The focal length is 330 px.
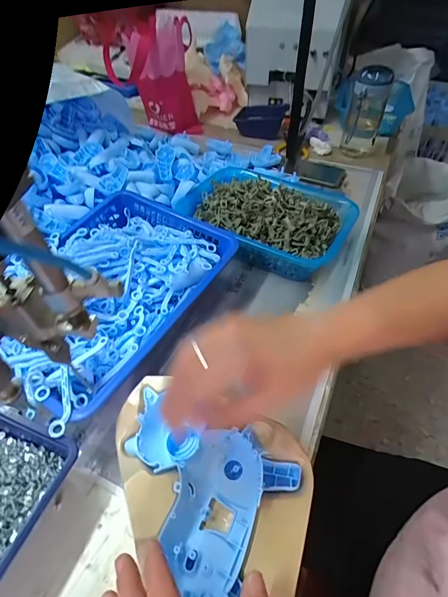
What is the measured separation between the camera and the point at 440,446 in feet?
3.316

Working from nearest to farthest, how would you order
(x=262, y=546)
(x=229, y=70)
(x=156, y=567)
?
(x=156, y=567) → (x=262, y=546) → (x=229, y=70)

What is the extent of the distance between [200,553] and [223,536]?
22mm

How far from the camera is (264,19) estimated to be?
75.0 cm

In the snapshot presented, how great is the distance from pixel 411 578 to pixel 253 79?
113.0 centimetres

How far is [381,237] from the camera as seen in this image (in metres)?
1.153

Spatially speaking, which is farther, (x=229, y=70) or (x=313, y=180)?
(x=229, y=70)

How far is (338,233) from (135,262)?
0.302 meters

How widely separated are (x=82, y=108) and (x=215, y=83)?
43.1cm

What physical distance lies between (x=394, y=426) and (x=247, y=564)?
981 millimetres

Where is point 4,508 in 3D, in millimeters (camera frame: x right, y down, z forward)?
(-180, 172, 269)

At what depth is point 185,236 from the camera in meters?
0.462

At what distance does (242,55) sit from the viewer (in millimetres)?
970

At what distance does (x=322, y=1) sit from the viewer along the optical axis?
746 millimetres

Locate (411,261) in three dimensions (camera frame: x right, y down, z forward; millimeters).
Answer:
(690, -136, 1208)

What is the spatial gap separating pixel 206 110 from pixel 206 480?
1.009 m

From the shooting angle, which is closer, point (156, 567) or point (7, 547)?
point (156, 567)

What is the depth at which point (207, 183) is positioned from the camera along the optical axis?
1.829 feet

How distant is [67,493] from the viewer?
0.999ft

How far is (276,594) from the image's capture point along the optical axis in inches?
9.13

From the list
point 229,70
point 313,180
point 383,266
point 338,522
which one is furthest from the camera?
point 383,266

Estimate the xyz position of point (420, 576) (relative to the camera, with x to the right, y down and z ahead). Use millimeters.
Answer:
(170, 241, 285)
